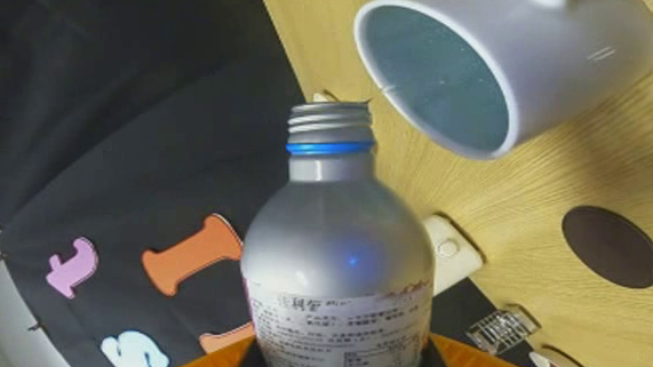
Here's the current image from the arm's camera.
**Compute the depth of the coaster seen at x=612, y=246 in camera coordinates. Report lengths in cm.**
Looks like 16.8 cm.

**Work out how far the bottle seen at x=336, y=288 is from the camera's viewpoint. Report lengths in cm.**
Estimated at 9.5 cm.

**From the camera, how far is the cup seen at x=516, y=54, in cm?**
6.8 cm, roughly.

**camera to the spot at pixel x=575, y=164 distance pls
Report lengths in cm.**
Somewhere near 16.3 cm.

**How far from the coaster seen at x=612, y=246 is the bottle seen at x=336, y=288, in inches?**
roughly 7.0 in

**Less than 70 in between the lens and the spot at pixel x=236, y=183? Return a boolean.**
True

